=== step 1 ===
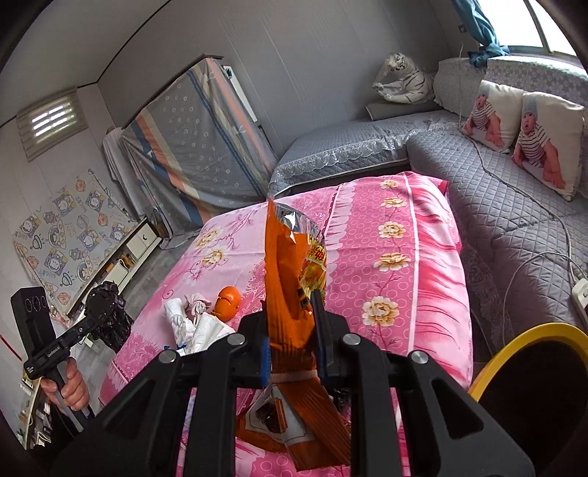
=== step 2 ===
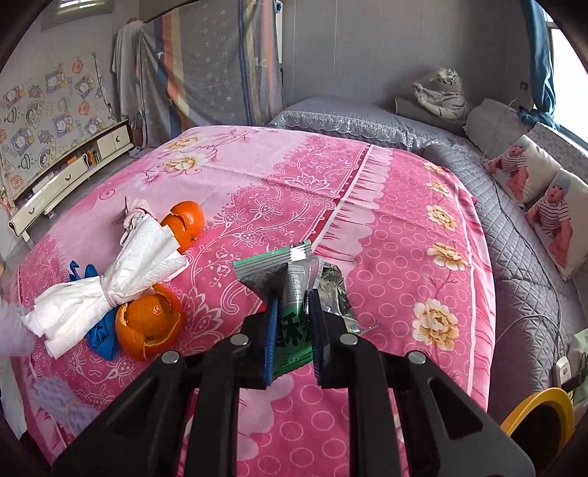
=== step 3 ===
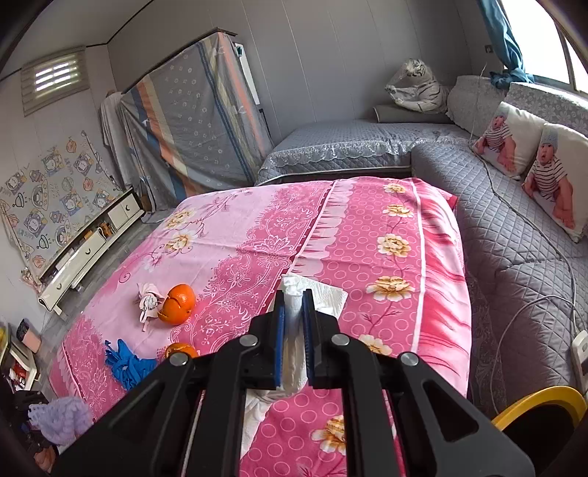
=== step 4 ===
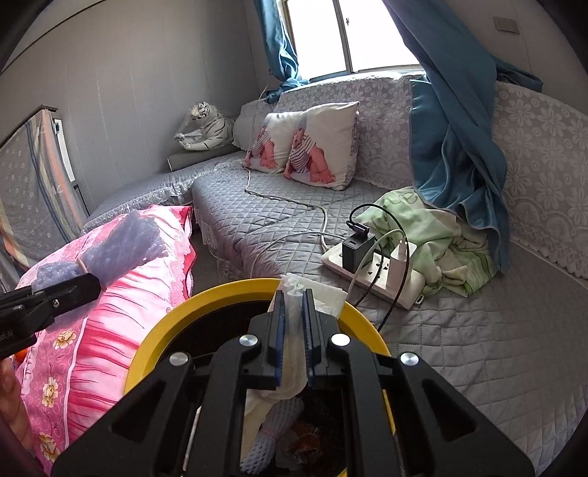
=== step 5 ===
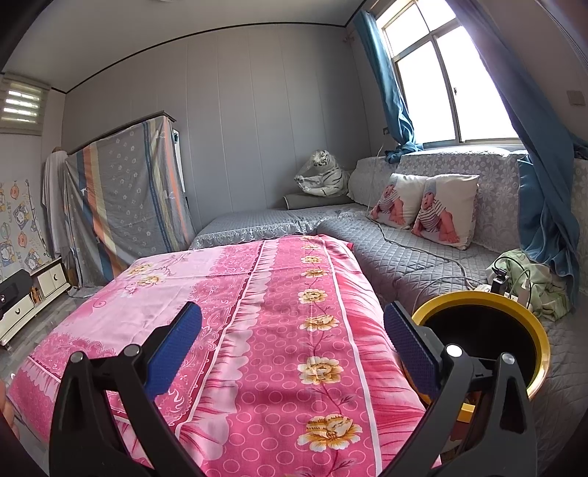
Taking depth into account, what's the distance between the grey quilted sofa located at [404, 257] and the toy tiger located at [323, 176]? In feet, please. Around 5.6 ft, point to point.
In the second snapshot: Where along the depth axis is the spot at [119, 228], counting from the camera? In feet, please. 0.8 ft, roughly.
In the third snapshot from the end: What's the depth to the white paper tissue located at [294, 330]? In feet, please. Depth: 0.4 ft.
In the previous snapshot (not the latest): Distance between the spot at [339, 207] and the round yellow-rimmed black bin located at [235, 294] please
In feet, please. I'd say 1.7 ft.
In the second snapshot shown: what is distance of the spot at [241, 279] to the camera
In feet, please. It's roughly 0.4 ft from the lens.
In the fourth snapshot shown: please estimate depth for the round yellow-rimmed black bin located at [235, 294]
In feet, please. It's about 0.9 ft away.
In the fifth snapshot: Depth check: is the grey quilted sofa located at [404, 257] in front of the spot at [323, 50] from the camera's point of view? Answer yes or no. Yes.
